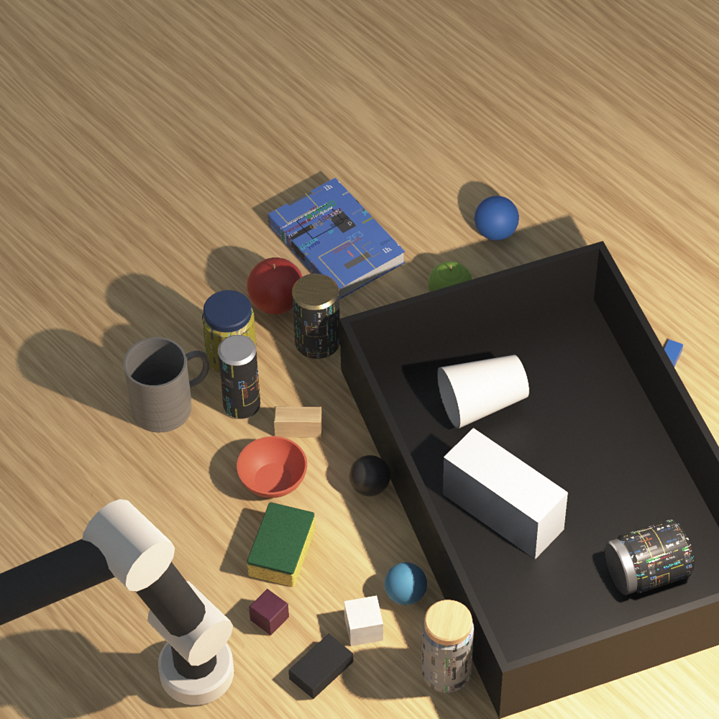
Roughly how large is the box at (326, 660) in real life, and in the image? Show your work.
Physical size ≈ 8.0 cm
Opposite edges: (298, 686), (343, 645)
Size in pixels = √((343 − 298)² + (686 − 645)²) = 61 px
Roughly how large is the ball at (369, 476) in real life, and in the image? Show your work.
Physical size ≈ 5.6 cm
Opposite edges: (369, 455), (369, 496)
Size in pixels = 496 − 455 = 41 px
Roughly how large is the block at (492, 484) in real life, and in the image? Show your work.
Physical size ≈ 18.5 cm
Opposite edges: (448, 453), (560, 532)
Size in pixels = √((560 − 448)² + (532 − 453)²) = 137 px
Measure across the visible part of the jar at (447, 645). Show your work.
Physical size ≈ 6.4 cm
Opposite edges: (422, 645), (473, 646)
Size in pixels = √((473 − 422)² + (646 − 645)²) = 51 px
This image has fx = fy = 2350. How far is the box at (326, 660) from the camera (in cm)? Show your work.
Depth = focal length × physical size / size in pixels = 2350 × 8.0 / 61 = 308.2 cm
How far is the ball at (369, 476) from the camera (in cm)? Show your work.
Depth = focal length × physical size / size in pixels = 2350 × 5.6 / 41 = 321.0 cm
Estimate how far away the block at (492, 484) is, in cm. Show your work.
Depth = focal length × physical size / size in pixels = 2350 × 18.5 / 137 = 317.3 cm
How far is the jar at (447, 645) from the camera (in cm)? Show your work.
Depth = focal length × physical size / size in pixels = 2350 × 6.4 / 51 = 294.9 cm
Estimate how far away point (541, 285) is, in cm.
335.8
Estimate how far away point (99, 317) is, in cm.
342.7
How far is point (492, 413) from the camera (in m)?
3.31
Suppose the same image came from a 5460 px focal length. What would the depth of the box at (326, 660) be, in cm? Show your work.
Depth = focal length × physical size / size in pixels = 5460 × 8.0 / 61 = 716.1 cm
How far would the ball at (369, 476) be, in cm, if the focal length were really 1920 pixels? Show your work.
Depth = focal length × physical size / size in pixels = 1920 × 5.6 / 41 = 262.2 cm
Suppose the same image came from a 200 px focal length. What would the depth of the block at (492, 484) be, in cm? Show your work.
Depth = focal length × physical size / size in pixels = 200 × 18.5 / 137 = 27.0 cm
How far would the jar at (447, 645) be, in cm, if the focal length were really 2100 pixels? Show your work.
Depth = focal length × physical size / size in pixels = 2100 × 6.4 / 51 = 263.5 cm
